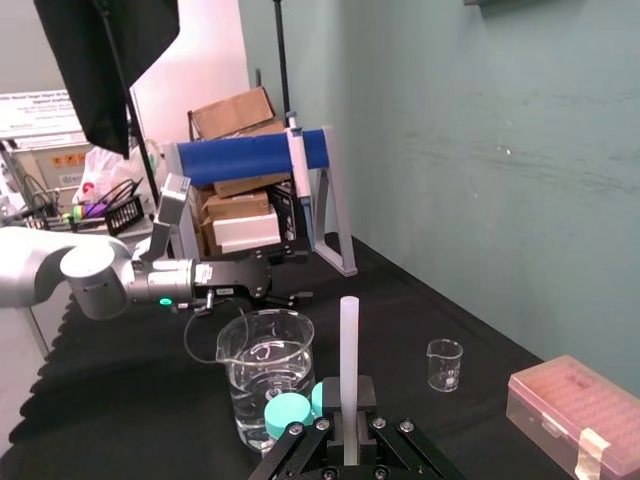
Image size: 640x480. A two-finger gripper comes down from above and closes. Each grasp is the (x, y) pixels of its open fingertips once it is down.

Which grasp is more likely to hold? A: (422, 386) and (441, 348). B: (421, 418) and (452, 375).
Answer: A

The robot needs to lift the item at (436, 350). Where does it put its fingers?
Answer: [[418, 365], [470, 373]]

